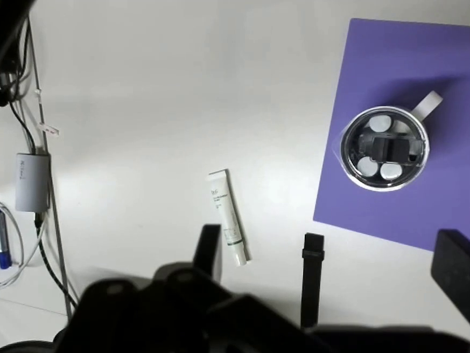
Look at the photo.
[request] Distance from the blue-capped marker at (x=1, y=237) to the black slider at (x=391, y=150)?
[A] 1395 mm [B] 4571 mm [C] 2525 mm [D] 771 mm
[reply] D
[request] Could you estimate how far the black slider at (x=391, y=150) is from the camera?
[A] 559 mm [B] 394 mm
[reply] B
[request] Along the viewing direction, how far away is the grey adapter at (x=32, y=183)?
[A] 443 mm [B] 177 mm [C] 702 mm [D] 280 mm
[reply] C
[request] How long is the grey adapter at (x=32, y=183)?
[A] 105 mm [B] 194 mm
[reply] A
